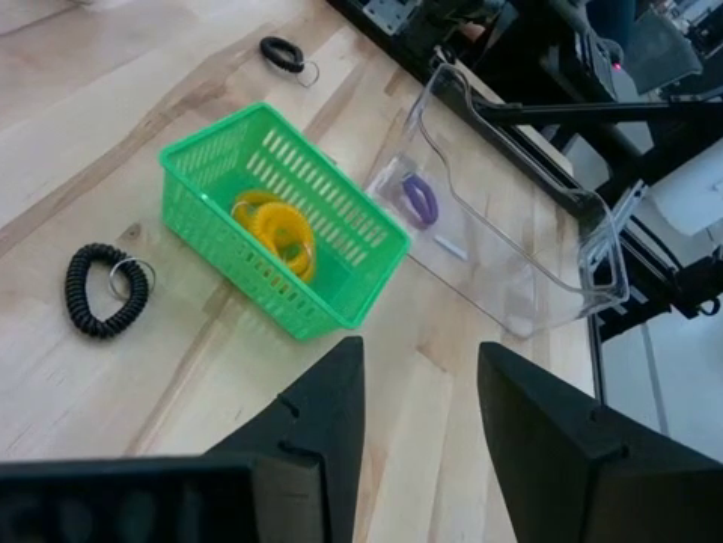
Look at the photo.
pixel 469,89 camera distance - 716 millimeters
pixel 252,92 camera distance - 466 millimeters
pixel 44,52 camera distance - 355 millimeters
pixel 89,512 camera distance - 37 millimeters
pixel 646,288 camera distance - 819 millimeters
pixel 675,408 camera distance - 2543 millimeters
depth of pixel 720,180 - 3951 millimeters
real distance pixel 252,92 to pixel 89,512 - 475 millimeters
